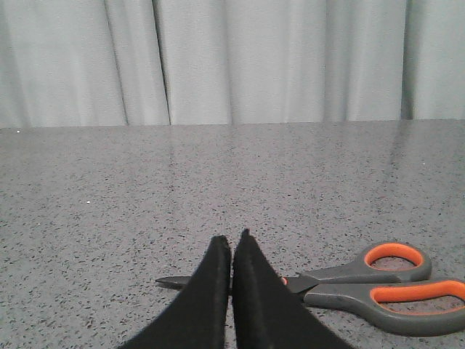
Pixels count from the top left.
Question: left/right distance from the fingertips to the scissors at pixel x=378, y=279
Answer in a sentence.
Answer: The side-to-side move that centers the gripper on the scissors at pixel x=378, y=279 is 3.8 in to the right.

Question: Q: Based on the wrist camera image, which vertical direction must the end effector shift to point directly at the scissors at pixel x=378, y=279? Answer in a sentence.
Answer: Judging by the wrist camera, the tool tip reaches alignment with the scissors at pixel x=378, y=279 by moving down.

Question: What is the distance between the camera and the scissors at pixel x=378, y=279? Answer in a sentence.
Answer: The scissors at pixel x=378, y=279 has a depth from the camera of 9.2 in.

